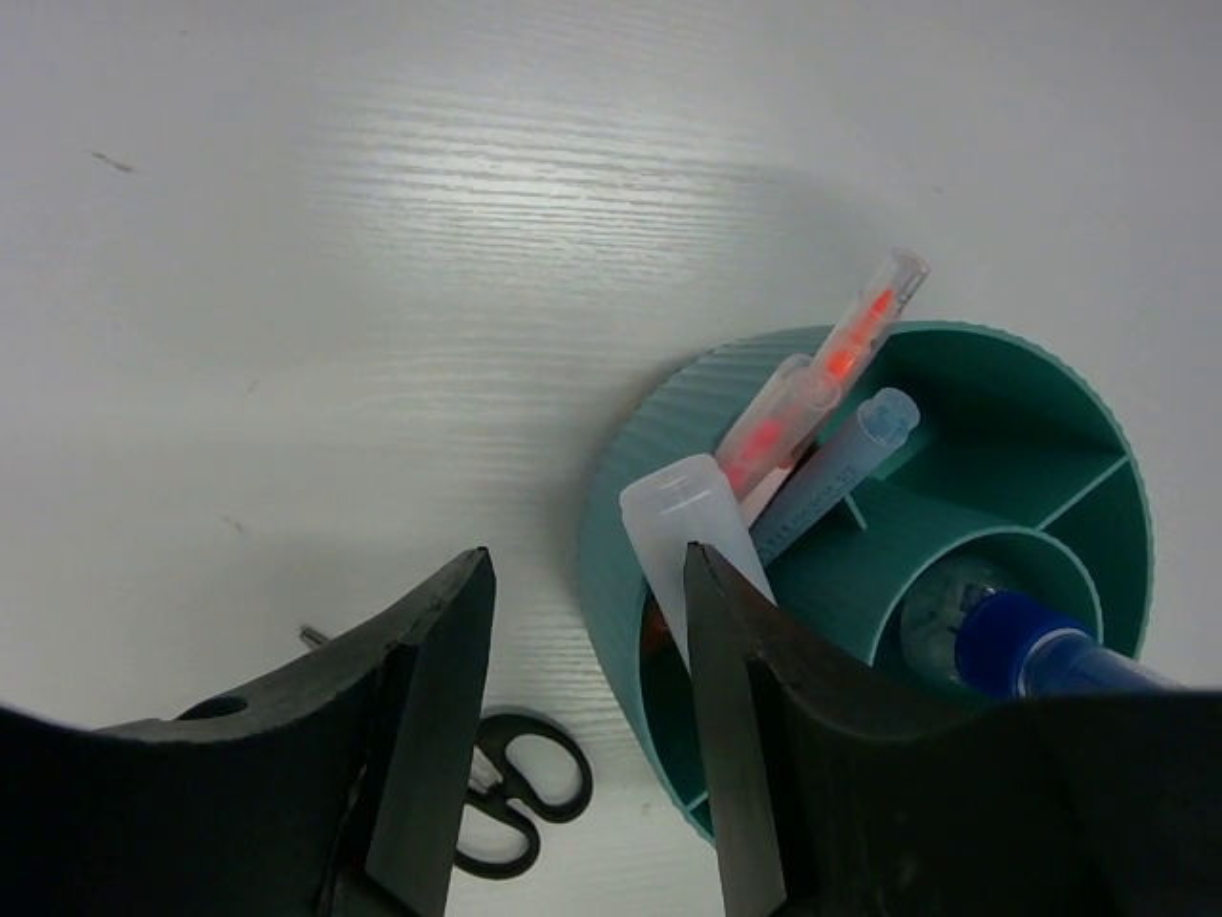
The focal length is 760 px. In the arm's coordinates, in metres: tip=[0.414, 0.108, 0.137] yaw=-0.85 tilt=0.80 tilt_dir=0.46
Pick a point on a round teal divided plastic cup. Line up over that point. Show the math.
Round teal divided plastic cup: pixel (1016, 469)
Where the gripper would land: (518, 490)
Error right in the picture ≈ 0.135 m
Error up in the picture ≈ 0.009 m
Picture right, in the arm's axes = (cos(yaw), sin(yaw)) = (cos(-0.85), sin(-0.85)) = (0.660, -0.751)
Picture up, in the arm's axes = (-sin(yaw), cos(yaw)) = (0.751, 0.660)
Move = error right · picture right + error up · picture up = 0.135 · (0.660, -0.751) + 0.009 · (0.751, 0.660) = (0.096, -0.095) m
New position = tip + move = (0.414, 0.108) + (0.096, -0.095) = (0.510, 0.013) m
Distance to move = √(0.096² + (-0.095)²) = 0.135 m
Lined up before moving (within 0.02 m)? 0.135 ≥ 0.02, so no
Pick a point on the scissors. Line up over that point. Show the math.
Scissors: pixel (499, 730)
Where the gripper would land: (518, 490)
Error right in the picture ≈ -0.009 m
Error up in the picture ≈ -0.084 m
Picture right, in the arm's axes = (cos(yaw), sin(yaw)) = (cos(-0.85), sin(-0.85)) = (0.660, -0.751)
Picture up, in the arm's axes = (-sin(yaw), cos(yaw)) = (0.751, 0.660)
Move = error right · picture right + error up · picture up = -0.009 · (0.660, -0.751) + (-0.084) · (0.751, 0.660) = (-0.069, -0.049) m
New position = tip + move = (0.414, 0.108) + (-0.069, -0.049) = (0.345, 0.059) m
Distance to move = √((-0.069)² + (-0.049)²) = 0.085 m
Lined up before moving (within 0.02 m)? 0.085 ≥ 0.02, so no
